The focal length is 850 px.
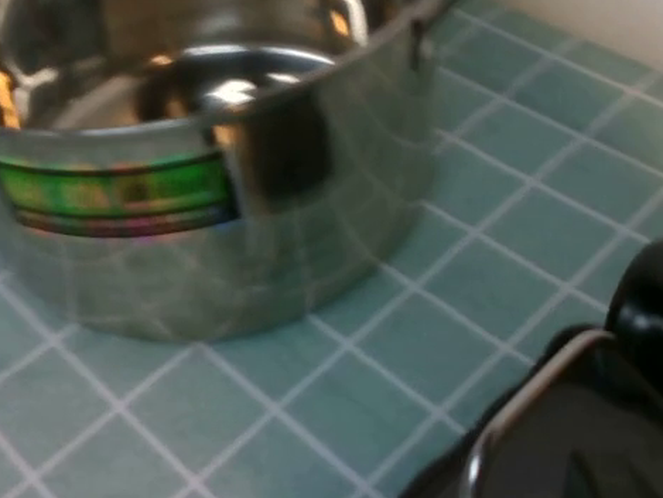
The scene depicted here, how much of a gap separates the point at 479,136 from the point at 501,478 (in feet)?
0.616

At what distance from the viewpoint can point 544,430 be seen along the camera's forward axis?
1.092 ft

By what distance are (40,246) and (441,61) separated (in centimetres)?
25.4

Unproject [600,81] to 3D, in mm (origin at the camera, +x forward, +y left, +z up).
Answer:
(461, -141, 88)

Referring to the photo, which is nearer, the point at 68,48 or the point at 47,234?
the point at 47,234

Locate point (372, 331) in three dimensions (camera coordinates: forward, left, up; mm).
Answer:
(366, -18, -36)

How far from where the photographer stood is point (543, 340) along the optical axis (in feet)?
1.171

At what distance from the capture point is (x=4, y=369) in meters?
0.368

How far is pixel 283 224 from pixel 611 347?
0.144m

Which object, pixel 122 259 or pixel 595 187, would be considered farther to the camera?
pixel 595 187

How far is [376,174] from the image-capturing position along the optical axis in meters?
0.342

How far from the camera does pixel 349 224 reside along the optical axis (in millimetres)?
346

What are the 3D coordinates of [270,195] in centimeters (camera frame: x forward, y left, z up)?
(31.4, 2.2, 1.9)

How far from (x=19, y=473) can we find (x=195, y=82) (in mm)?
231

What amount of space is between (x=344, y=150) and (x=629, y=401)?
0.488 feet

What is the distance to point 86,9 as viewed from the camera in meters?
0.445

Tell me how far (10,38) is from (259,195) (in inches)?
7.37

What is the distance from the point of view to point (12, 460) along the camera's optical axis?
1.116 feet

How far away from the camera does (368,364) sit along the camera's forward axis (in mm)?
355

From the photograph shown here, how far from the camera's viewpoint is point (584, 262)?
382mm
